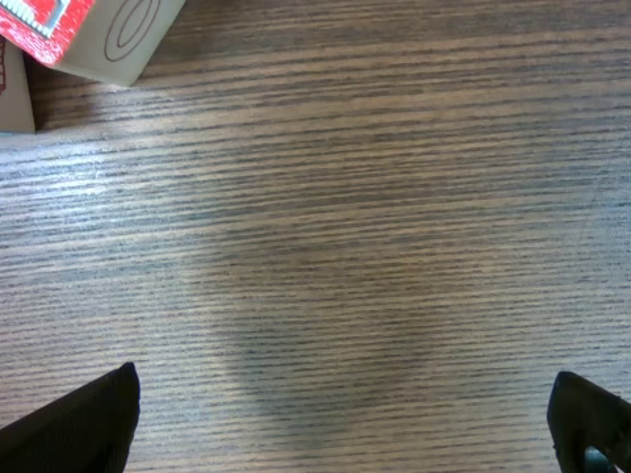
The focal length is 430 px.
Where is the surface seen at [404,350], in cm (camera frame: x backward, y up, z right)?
(-12.4, -3.3, 2.6)

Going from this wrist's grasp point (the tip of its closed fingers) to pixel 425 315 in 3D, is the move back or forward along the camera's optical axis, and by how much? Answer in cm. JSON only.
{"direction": "forward", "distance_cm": 2.6}

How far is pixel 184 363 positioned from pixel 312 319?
4.0cm

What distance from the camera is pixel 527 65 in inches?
4.14

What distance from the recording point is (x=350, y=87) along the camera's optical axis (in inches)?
4.28

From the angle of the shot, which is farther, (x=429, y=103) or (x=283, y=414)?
(x=283, y=414)

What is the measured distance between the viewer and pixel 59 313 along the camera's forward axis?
126 mm

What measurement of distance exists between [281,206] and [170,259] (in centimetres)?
3.5

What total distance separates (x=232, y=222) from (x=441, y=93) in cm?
6.5

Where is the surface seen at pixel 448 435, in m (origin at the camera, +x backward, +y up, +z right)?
(-0.129, -0.062, 0.041)

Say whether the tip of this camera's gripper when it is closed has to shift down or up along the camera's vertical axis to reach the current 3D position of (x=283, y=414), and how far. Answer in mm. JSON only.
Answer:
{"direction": "down", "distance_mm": 19}

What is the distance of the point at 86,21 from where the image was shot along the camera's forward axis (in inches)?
3.16

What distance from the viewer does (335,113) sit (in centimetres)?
11.0

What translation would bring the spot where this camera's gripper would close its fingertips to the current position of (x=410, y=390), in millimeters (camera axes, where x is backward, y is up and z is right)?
(-32, -12, 22)

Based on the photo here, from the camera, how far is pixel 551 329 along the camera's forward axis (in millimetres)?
120

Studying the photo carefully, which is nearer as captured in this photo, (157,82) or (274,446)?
(157,82)

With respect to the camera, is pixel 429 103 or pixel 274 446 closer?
pixel 429 103

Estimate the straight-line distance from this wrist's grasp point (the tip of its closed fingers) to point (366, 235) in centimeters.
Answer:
4.2

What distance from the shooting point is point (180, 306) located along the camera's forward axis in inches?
4.88

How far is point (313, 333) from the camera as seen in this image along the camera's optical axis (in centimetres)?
12.4

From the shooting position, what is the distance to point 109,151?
115mm

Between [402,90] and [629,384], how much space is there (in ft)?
0.36

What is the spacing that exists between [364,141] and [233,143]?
3.4 cm

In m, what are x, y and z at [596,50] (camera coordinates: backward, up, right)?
(-0.104, 0.048, 0.072)

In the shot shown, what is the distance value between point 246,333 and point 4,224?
72 mm
